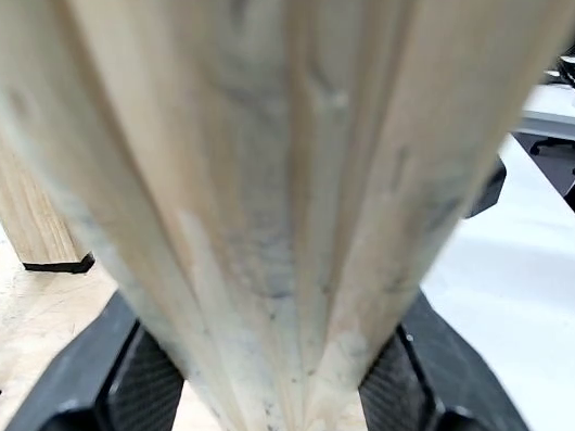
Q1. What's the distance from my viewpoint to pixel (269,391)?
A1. About 7.0 cm from the camera.

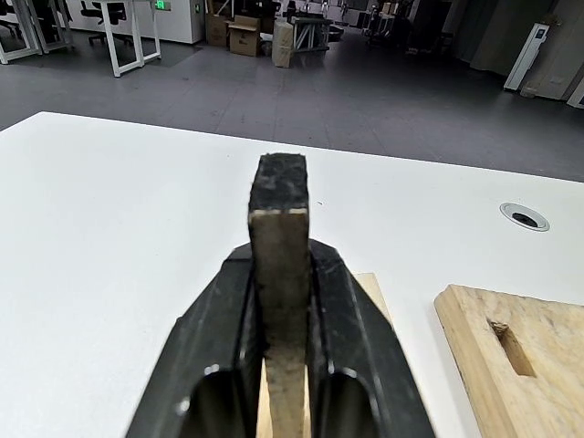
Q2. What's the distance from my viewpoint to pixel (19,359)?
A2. About 16.3 cm from the camera.

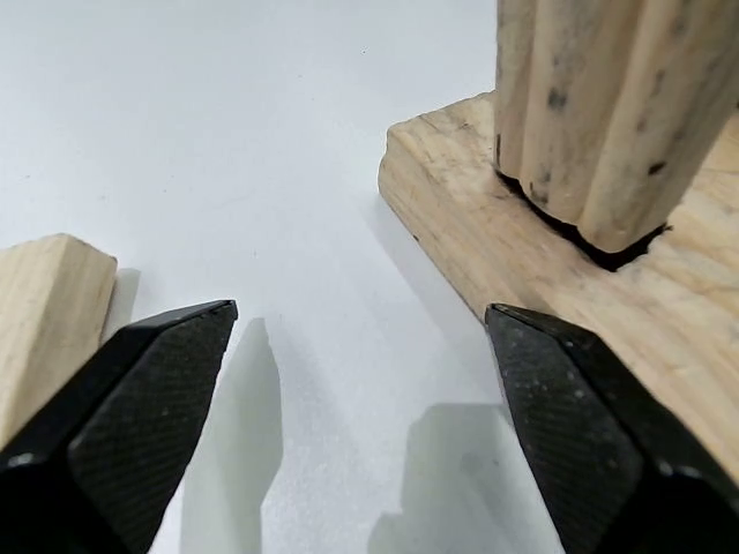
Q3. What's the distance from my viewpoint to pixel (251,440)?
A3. About 9.5 cm from the camera.

